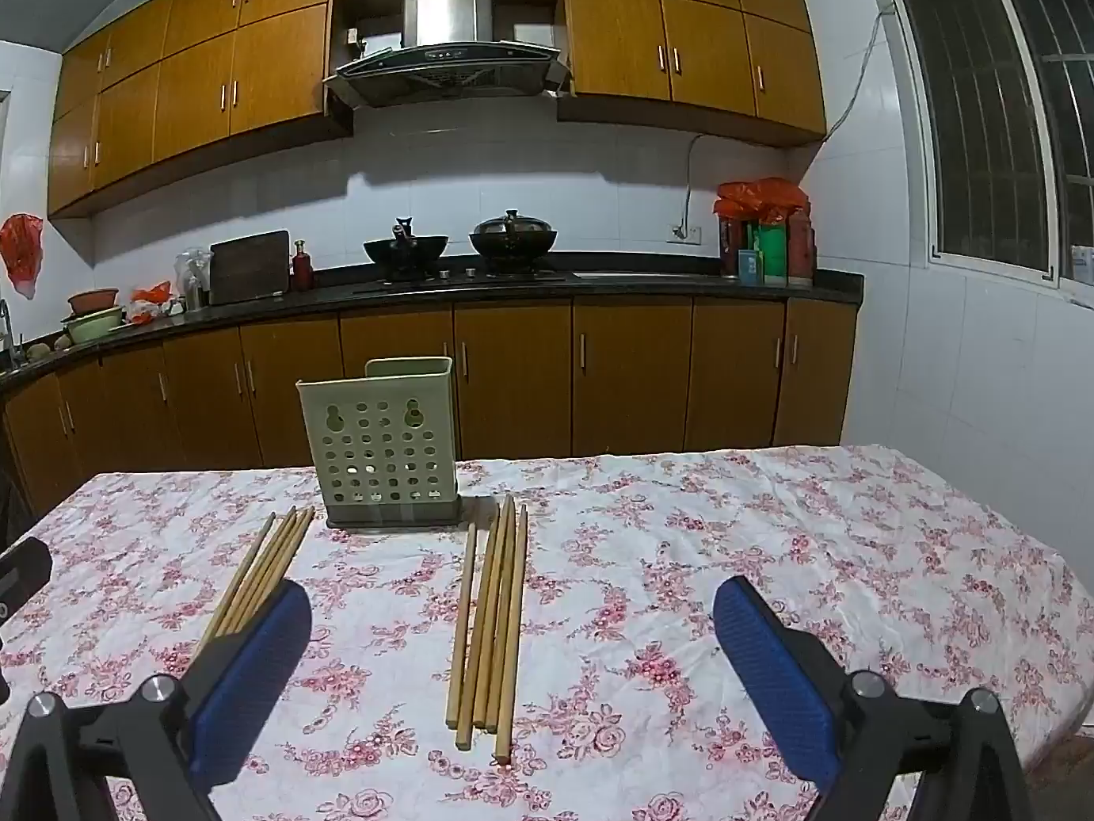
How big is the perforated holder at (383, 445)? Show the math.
True size: about 15.6 cm
Edges: (374, 360), (381, 525)
Size in the image = sqrt((381 - 374)^2 + (525 - 360)^2) = 165 px
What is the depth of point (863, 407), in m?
1.580
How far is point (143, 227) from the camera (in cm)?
176.8
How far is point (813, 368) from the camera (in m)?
1.618
